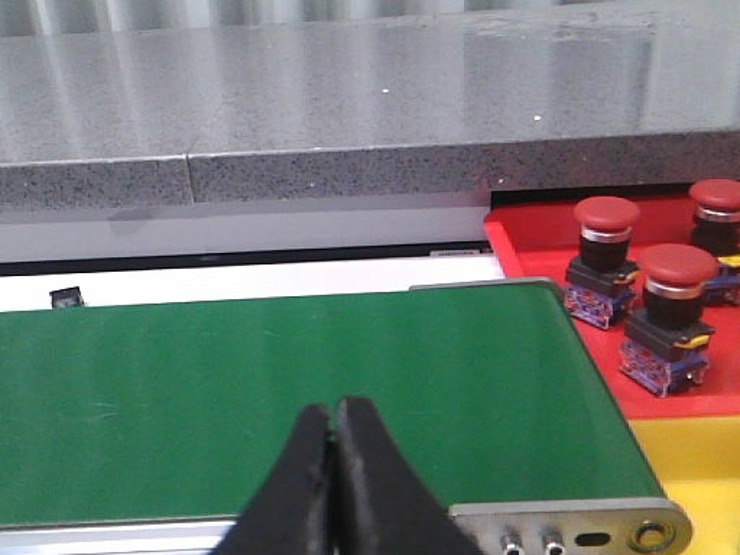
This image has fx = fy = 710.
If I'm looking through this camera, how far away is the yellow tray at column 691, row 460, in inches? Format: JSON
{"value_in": 13.7}

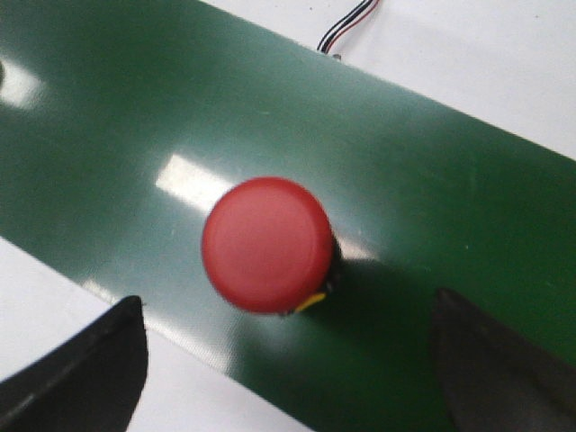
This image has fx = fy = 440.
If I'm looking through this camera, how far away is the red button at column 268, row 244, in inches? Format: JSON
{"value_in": 4.7}

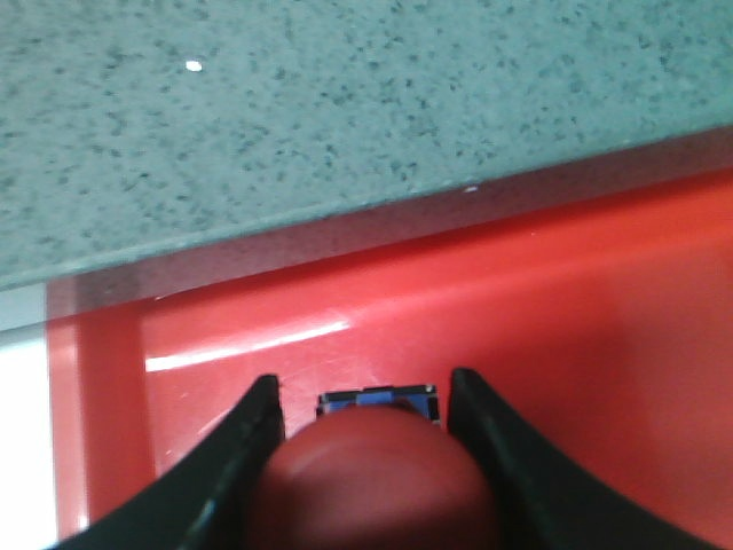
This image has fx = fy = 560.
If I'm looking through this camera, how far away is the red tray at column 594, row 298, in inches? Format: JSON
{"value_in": 8.8}

